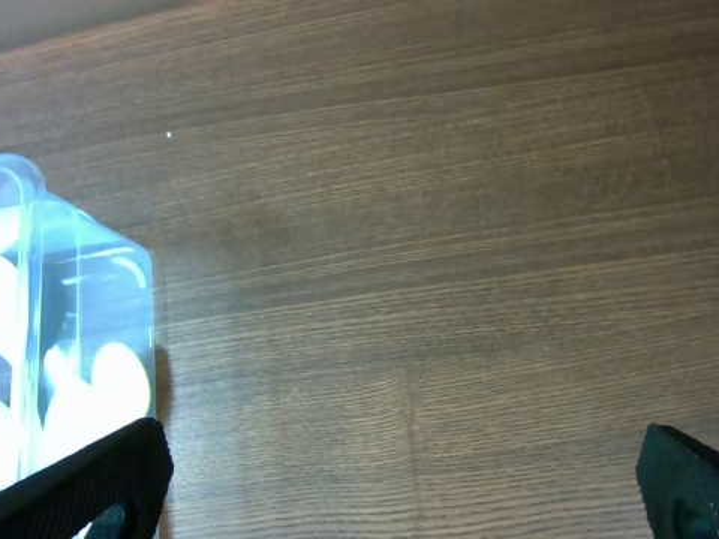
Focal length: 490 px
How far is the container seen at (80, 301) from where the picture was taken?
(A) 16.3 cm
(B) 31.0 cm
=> (B)
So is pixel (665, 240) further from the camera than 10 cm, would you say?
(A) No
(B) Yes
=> (B)
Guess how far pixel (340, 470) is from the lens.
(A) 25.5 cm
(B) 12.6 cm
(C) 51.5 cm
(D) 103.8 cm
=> (A)
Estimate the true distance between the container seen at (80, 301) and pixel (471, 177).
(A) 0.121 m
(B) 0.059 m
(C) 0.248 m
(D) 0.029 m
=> (C)
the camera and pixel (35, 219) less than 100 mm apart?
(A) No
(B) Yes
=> (A)
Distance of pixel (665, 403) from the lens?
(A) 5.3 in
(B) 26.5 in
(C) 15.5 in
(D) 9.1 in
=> (D)
